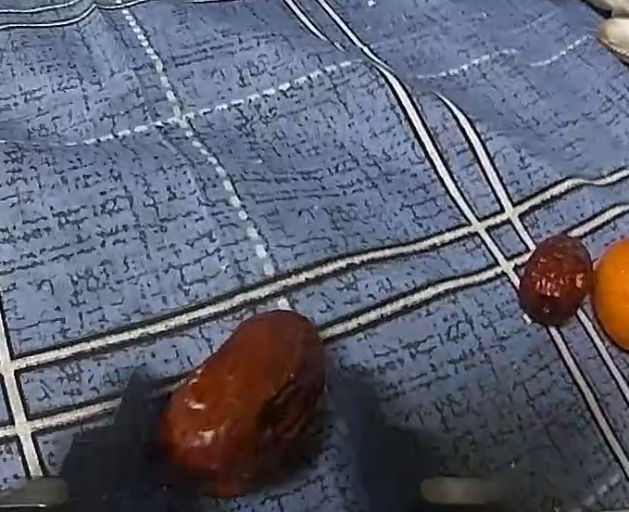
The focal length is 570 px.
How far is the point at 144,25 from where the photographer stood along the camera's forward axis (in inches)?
7.62

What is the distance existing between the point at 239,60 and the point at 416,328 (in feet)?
0.353

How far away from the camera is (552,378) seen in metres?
0.148

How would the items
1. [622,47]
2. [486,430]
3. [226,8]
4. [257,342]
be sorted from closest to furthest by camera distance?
1. [257,342]
2. [486,430]
3. [226,8]
4. [622,47]

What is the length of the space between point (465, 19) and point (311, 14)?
6.7cm

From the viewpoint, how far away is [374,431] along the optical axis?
96mm

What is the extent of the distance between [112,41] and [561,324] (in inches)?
6.98

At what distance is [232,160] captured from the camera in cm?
16.4

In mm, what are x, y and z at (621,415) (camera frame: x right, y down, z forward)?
(91, 46, 145)

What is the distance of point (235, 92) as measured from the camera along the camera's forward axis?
180 millimetres

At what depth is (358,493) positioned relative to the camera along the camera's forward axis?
12.1 cm

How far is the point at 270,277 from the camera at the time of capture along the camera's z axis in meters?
0.144

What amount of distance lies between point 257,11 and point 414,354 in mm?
151

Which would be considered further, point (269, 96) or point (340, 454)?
point (269, 96)

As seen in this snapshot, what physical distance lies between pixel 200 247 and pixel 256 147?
42 mm

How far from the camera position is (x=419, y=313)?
0.149 m

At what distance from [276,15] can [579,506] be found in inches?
8.03

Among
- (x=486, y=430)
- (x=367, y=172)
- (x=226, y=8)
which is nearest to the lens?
(x=486, y=430)

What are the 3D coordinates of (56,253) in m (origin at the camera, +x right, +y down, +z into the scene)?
(-0.066, 0.000, 0.136)

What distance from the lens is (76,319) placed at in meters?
0.129

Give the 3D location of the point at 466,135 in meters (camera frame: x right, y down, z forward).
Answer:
(0.051, -0.039, 0.180)

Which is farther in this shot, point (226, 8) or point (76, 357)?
point (226, 8)

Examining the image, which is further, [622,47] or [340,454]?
[622,47]
